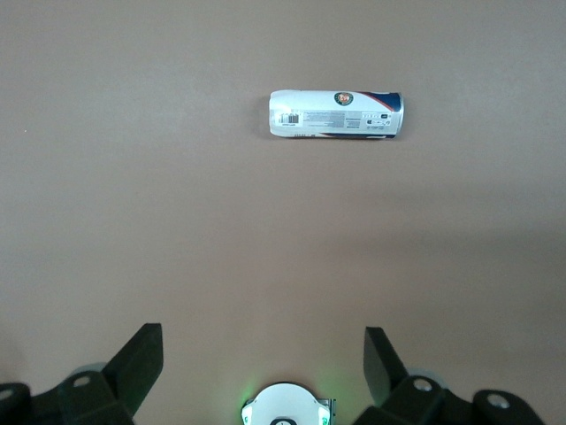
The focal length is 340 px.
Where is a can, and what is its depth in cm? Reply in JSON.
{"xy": [345, 114], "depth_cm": 53.7}
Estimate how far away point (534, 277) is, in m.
0.660
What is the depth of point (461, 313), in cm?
68.1
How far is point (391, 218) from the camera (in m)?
0.644
